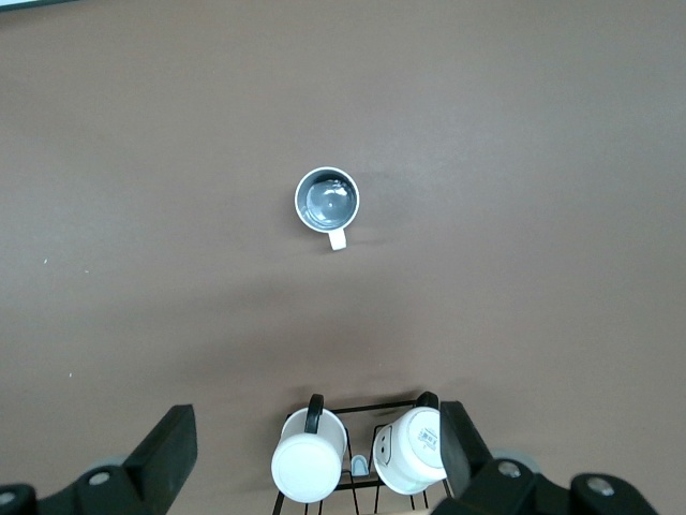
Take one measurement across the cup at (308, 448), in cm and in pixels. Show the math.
Physical size ≈ 7.8 cm
Edge pixels: (281, 439), (342, 459)
Apparent size = √((342 - 281)² + (459 - 439)²) = 64 px
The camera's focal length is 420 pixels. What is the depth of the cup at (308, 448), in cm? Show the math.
Distance = focal length × physical size / apparent size = 420 × 7.8 / 64 = 51.2 cm
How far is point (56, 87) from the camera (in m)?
0.613
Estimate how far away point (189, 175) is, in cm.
62.0
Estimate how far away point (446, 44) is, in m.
0.587
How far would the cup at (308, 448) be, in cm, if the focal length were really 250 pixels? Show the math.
Distance = focal length × physical size / apparent size = 250 × 7.8 / 64 = 30.5 cm
